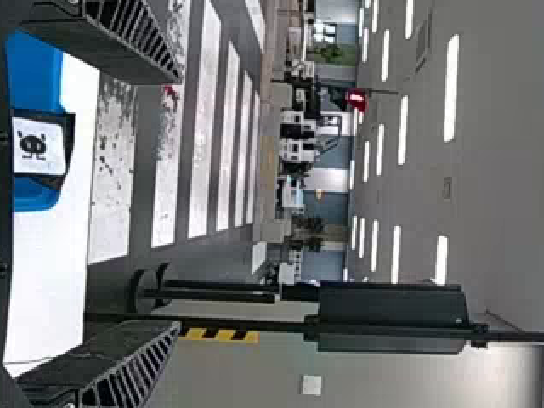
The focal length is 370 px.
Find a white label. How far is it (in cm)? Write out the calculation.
Position in the image: (39, 155)
Endpoints: (39, 123), (39, 174)
Span in the image = 174 - 123 = 51 px
Actual span ~ 5.3 cm
Distance = focal length * actual span / span in the image = 370 * 5.3 / 51 = 38.5 cm
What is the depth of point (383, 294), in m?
1.717
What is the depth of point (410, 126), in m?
5.934
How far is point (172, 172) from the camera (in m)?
2.680
